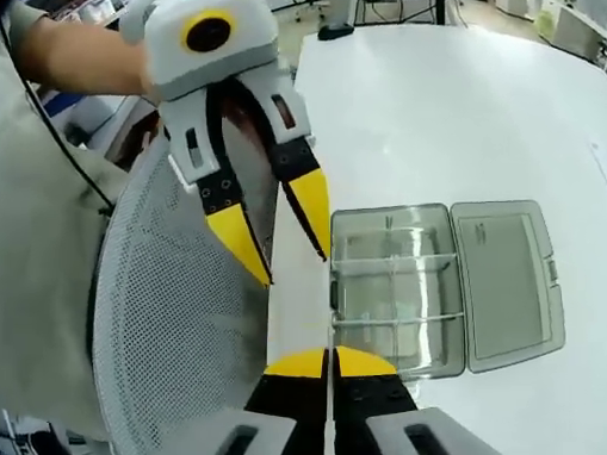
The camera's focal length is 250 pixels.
What's the camera's distance to pixel [400, 292]? Report lengths in m. Tell me briefly. -> It's roughly 0.238 m from the lens.
Is pixel [200, 275] nearer the camera than pixel [458, 92], or is it the reverse? Tell me briefly. -> Pixel [200, 275] is closer.
camera distance: pixel [469, 153] less than pixel [152, 291]? Yes or no? -> No
Camera distance of pixel [427, 57]? Report lengths in m. Tell me briefly. -> That's 0.399 m.
From this vantage point, how far off is pixel [278, 185]? Report lengths in m. Tell me briefly. -> Roughly 0.363 m from the viewpoint.
